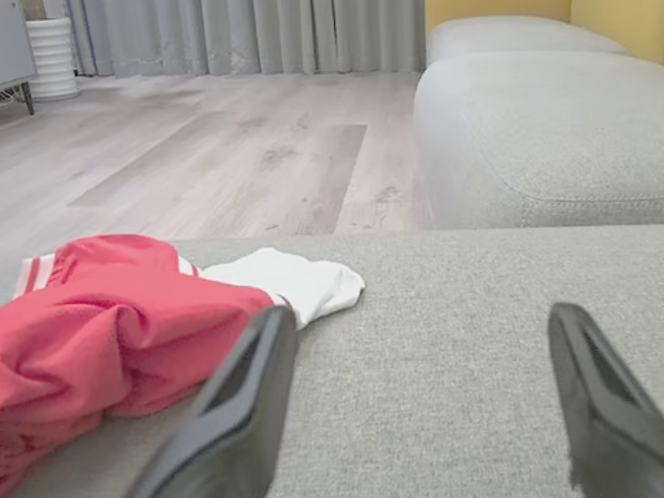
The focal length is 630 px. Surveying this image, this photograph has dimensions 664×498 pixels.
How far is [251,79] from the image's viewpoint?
11.633 ft

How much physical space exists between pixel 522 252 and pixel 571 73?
0.878 m

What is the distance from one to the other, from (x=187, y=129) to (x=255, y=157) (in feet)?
1.677

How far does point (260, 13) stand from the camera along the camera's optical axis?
143.50 inches

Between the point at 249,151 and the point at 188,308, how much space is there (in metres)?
1.942

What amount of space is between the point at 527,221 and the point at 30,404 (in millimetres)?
540

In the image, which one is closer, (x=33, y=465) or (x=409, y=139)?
(x=33, y=465)

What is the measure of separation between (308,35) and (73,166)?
193.9cm

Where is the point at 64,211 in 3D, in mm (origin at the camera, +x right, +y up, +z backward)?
(-673, 93, -1711)

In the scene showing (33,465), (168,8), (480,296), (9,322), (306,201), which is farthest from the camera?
(168,8)

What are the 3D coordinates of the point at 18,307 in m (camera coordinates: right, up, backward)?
(-0.110, -0.021, -0.239)

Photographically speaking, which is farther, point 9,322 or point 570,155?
point 570,155

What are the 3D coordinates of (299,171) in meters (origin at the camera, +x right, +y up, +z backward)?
(-0.092, 0.231, -1.940)

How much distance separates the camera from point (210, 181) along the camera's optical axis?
1882 millimetres

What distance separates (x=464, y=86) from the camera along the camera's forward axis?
1.199 meters

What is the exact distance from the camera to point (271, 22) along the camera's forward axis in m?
3.652

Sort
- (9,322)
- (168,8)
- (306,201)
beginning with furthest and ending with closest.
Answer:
(168,8) > (306,201) > (9,322)

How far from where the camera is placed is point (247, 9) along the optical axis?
364.8cm

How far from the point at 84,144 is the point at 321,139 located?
826mm

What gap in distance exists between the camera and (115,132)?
2.530 m

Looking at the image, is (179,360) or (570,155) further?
(570,155)

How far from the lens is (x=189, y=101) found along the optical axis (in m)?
3.032

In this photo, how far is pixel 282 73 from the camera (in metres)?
3.744
